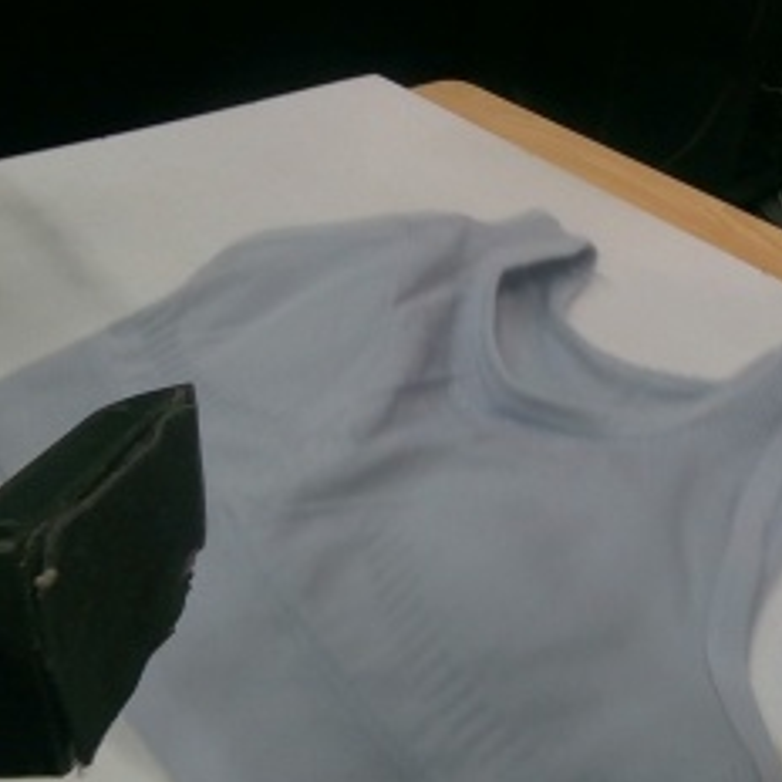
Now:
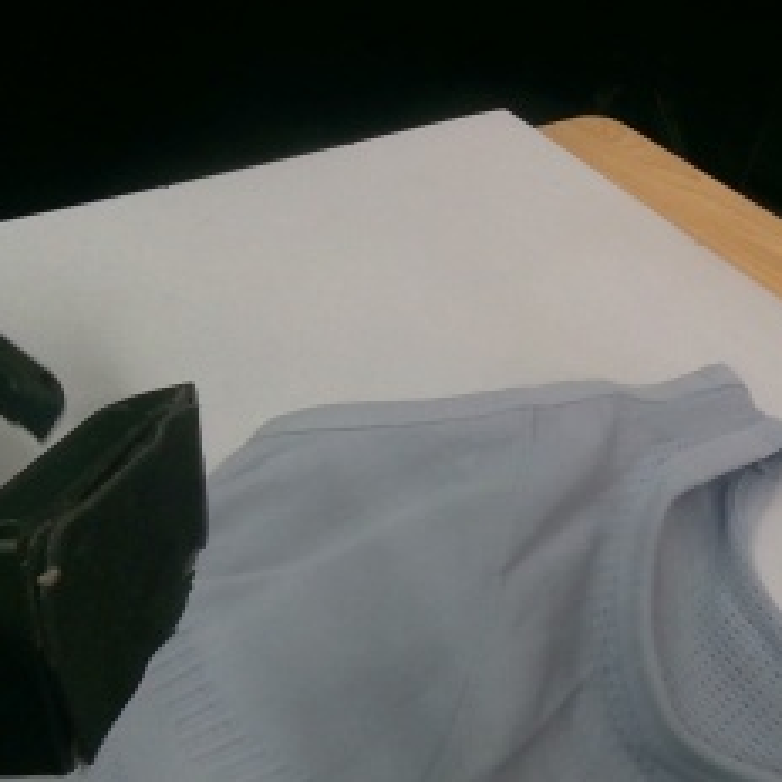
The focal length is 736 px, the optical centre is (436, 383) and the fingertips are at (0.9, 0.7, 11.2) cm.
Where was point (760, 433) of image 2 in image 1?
[565, 243]
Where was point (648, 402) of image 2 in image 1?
[486, 226]
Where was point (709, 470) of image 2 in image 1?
[525, 257]
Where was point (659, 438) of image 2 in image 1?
[492, 244]
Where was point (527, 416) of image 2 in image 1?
[403, 224]
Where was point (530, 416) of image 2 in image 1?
[405, 225]
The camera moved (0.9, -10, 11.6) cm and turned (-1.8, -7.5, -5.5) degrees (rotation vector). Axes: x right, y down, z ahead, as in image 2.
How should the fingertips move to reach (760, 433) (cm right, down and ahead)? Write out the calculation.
In image 1: (565, 243)
Lens distortion: small
With the camera's turn undone = (565, 243) rotated by (1.8, 7.5, 5.5) degrees = (683, 232)
Shift in y = 232 - 433 = -201 px
Pixels from centre = 232 - 383 = -151 px
Depth = (focal length * move down - pixels from centre * move ahead) / shift = (736 * (-10) - (-151) * 11.6) / (-201) = (-7360 - (-1751.6)) / (-201) = -5608.4 / (-201) = 27.9 cm
Right of the camera = (x - centre x) * depth / focal length = (760 - 436) * 27.9 / 736 = 12.3 cm
Down from the camera = (y - centre y) * depth / focal length = (433 - 383) * 27.9 / 736 = 1.9 cm
Offset = (right, down, depth) - fingertips = (12.3, 1.9, 27.9) - (0.9, 0.7, 11.2) = (11.4, 1.2, 16.7) cm
Between the fingers? no
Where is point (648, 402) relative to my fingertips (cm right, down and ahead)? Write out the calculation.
In image 1: (486, 226)
Lens distortion: small
With the camera's turn undone = (486, 226) rotated by (1.8, 7.5, 5.5) degrees = (601, 209)
Shift in y = 209 - 402 = -193 px
Pixels from centre = 209 - 383 = -174 px
Depth = (focal length * move down - pixels from centre * move ahead) / shift = (736 * (-10) - (-174) * 11.6) / (-193) = (-7360 - (-2018.4)) / (-193) = -5341.6 / (-193) = 27.7 cm
Right of the camera = (x - centre x) * depth / focal length = (648 - 436) * 27.7 / 736 = 8.0 cm
Down from the camera = (y - centre y) * depth / focal length = (402 - 383) * 27.7 / 736 = 0.7 cm
Offset = (right, down, depth) - fingertips = (8.0, 0.7, 27.7) - (0.9, 0.7, 11.2) = (7.1, 0.0, 16.5) cm
Between the fingers? no
